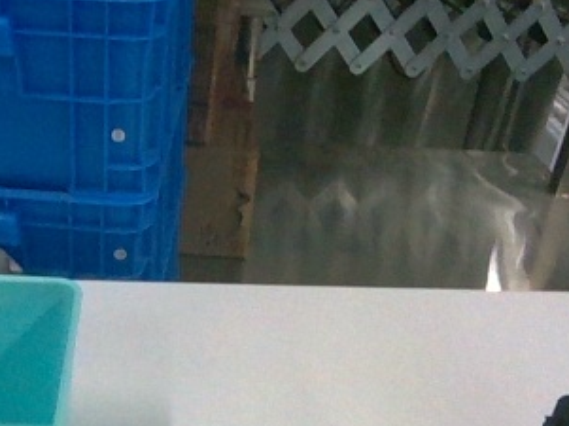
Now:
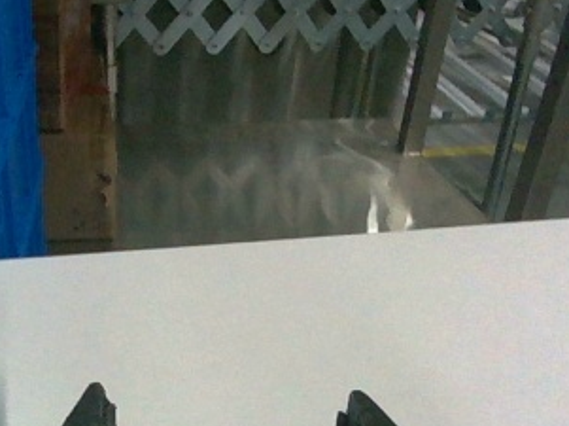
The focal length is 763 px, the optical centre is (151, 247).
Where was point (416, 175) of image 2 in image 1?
[568, 218]
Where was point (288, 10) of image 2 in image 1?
[440, 33]
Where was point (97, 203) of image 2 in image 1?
[233, 221]
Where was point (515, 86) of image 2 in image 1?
out of view
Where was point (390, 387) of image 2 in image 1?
out of view
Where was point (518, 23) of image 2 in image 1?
out of view
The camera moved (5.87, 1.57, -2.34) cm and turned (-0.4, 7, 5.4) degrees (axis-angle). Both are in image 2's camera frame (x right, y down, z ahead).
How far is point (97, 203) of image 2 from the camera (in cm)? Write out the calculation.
Same point in image 1: (233, 221)
Lens distortion: small
With the camera's turn undone = (233, 221) rotated by (0.4, -7, -5.4) degrees = (137, 213)
Shift in x = 137 - 97 = 40 px
Pixels from centre = 137 - 151 = -14 px
Depth = (focal length · move right - pixels from centre · move ahead) / shift = (763 · 5.87 - (-14) · (-2.34)) / 40 = (4478.81 - 32.76) / 40 = 4446.05 / 40 = 111.2 cm
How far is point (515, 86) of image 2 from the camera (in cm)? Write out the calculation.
Same point in image 1: out of view, so can't triangulate
Depth ≈ 169.4 cm
